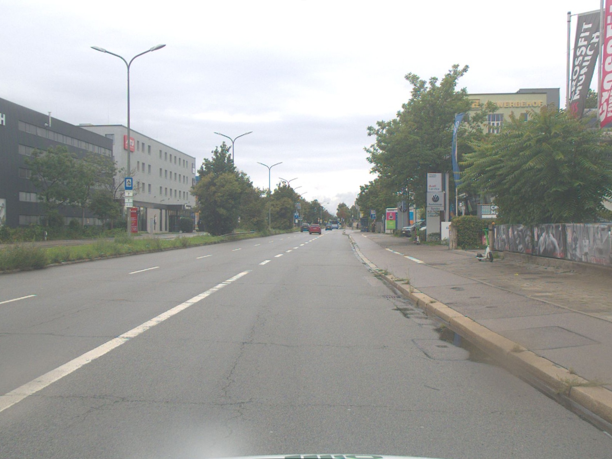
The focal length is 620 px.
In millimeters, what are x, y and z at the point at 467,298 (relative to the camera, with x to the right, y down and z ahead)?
(3434, 1395, 13149)

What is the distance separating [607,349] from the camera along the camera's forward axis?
745cm

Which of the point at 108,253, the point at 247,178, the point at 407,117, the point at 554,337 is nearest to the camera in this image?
the point at 554,337

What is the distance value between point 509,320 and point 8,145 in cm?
5734

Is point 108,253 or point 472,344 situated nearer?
point 472,344

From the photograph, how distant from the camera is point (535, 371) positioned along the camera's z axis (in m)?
6.84

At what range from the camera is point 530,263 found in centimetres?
2035

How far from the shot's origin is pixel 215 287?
16.9m

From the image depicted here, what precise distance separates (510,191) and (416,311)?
10.1 meters

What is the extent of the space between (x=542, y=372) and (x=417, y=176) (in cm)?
4403

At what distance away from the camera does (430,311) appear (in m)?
12.0

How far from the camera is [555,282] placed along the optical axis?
50.5ft

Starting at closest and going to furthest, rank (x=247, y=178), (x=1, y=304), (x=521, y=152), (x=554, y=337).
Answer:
(x=554, y=337) < (x=1, y=304) < (x=521, y=152) < (x=247, y=178)

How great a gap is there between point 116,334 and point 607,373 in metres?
6.76

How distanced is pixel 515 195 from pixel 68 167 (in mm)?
48029

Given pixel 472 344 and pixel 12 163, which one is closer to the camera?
pixel 472 344

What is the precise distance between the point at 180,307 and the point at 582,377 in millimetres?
8317

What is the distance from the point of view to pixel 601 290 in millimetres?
13394

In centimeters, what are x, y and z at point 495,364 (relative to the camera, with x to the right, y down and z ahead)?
(231, 157, 755)

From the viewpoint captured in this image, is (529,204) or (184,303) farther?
(529,204)

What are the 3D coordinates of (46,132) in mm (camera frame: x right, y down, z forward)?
(-27346, -9774, 64704)

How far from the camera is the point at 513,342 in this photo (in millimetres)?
8394

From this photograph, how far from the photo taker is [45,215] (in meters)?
60.0
